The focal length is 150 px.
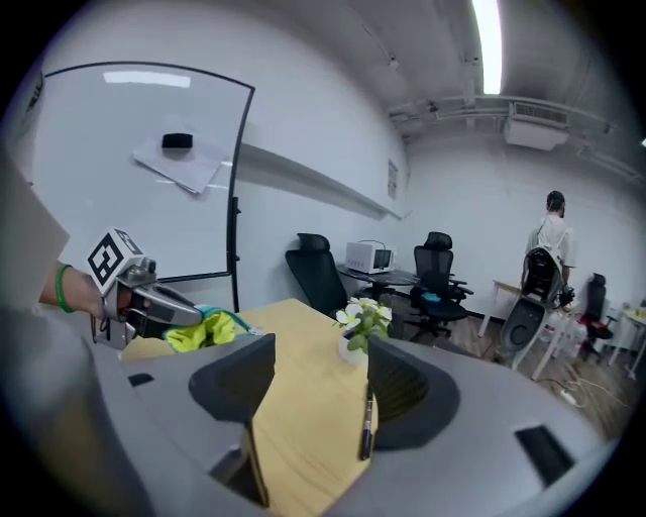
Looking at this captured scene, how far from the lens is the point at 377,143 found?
1.542 meters

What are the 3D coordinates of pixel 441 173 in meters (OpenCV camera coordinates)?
(2.013, -1.503, 1.984)

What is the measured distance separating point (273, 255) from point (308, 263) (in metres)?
0.258

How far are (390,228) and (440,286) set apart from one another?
1.232 meters

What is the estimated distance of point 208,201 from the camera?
473 millimetres

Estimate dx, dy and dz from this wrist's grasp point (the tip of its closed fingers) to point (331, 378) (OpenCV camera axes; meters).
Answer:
(0.024, 0.181, 0.156)

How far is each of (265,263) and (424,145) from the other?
10.748 feet

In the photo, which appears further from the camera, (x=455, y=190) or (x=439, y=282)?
(x=455, y=190)

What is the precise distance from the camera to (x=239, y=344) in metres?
0.082

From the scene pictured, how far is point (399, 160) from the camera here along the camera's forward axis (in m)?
2.088

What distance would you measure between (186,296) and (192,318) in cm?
76.8

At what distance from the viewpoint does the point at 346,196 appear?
4.945ft

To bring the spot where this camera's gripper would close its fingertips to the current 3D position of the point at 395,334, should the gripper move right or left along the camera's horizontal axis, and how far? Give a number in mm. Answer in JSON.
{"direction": "right", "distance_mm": 472}

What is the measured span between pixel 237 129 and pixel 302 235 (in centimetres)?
74.6

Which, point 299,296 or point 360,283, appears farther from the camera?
point 360,283

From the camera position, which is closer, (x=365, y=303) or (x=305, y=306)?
(x=365, y=303)

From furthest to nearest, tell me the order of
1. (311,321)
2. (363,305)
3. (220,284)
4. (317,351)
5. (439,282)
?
(439,282)
(220,284)
(311,321)
(317,351)
(363,305)

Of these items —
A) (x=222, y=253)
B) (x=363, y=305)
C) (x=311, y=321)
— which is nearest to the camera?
(x=363, y=305)

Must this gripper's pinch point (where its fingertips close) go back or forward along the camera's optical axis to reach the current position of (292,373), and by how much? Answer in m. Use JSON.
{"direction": "forward", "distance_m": 0.164}

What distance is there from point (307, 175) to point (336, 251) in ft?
2.557

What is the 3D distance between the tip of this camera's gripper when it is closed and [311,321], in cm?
39.7

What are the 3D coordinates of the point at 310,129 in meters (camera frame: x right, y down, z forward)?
(-0.089, -0.933, 0.878)

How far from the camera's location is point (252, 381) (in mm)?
73

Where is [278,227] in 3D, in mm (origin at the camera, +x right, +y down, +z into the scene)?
(-316, -239, 1035)

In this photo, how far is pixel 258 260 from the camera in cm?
97.6

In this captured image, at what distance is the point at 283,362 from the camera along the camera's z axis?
29.8cm

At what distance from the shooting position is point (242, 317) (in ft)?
1.513
